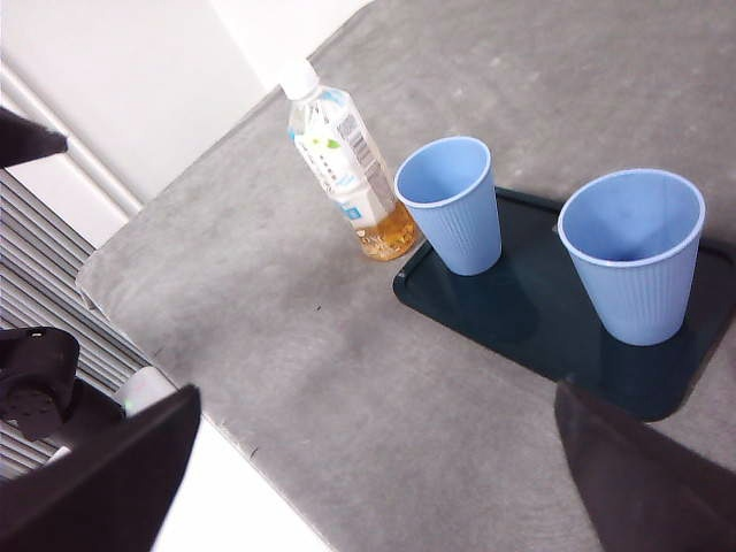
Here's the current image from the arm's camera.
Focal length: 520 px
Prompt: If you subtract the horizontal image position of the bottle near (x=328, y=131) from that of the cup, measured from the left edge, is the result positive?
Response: yes

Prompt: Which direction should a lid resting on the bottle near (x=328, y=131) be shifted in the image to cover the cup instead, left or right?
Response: right

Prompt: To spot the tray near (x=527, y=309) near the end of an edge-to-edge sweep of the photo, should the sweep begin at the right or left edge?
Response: left

